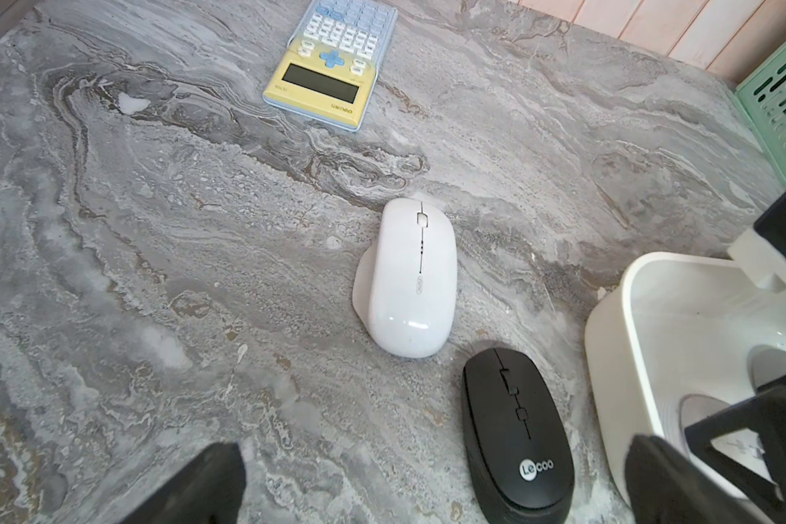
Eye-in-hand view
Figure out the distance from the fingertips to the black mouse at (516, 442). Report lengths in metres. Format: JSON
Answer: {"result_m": 0.15}
